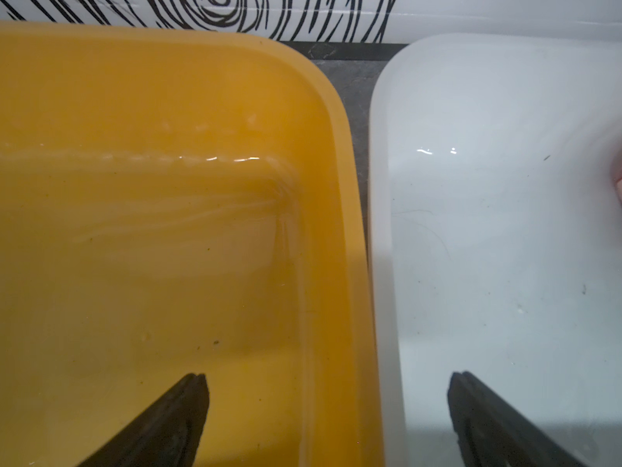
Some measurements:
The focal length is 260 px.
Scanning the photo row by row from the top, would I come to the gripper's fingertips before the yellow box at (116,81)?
no

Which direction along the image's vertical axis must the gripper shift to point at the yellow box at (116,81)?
up

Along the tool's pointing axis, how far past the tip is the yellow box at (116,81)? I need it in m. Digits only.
0.084

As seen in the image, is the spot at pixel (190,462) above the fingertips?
no

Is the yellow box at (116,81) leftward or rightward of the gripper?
left

